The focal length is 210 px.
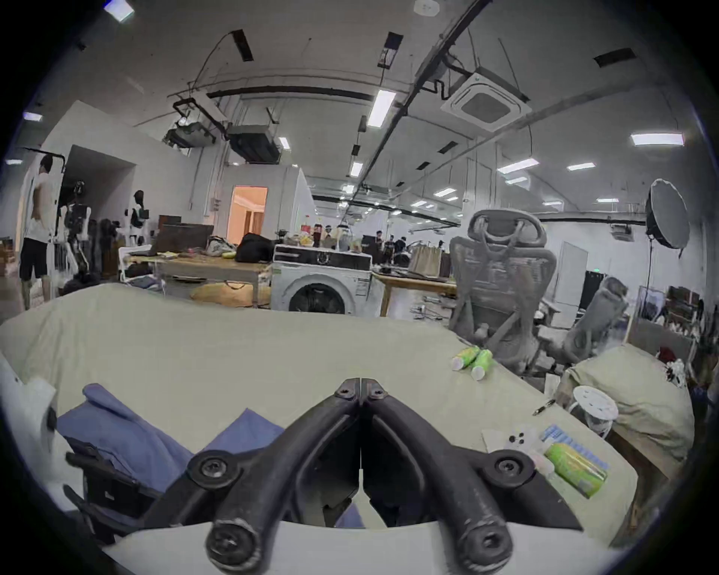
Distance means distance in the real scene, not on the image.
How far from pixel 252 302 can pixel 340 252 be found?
0.638 m

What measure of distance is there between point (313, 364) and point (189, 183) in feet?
21.461

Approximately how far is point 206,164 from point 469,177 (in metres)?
7.888

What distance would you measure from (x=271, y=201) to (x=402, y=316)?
4.885 meters

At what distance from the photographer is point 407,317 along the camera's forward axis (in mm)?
3045

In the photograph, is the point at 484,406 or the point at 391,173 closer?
the point at 484,406

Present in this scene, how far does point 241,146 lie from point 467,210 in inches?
264.50

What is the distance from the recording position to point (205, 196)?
4448mm

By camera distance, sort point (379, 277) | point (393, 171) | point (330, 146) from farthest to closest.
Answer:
point (393, 171)
point (330, 146)
point (379, 277)

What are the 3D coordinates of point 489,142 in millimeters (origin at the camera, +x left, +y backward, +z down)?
(-3317, -3942, -3713)

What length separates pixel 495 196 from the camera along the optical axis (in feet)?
17.857

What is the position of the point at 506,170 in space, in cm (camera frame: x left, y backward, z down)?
(-355.5, -385.4, -283.2)

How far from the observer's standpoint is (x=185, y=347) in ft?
1.428

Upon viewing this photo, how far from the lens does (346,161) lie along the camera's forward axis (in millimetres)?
7052

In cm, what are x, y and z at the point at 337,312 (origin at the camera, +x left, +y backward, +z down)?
(14.1, -135.8, 16.2)

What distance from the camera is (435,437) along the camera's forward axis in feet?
0.202

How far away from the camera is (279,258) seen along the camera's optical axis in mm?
1174

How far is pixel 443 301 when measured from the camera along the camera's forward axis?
172.34 inches

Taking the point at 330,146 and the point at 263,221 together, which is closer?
the point at 263,221

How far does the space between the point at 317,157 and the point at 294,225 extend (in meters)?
3.124

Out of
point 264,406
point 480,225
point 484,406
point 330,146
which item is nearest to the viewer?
point 264,406

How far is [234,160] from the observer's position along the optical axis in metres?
4.997

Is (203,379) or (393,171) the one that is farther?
(393,171)
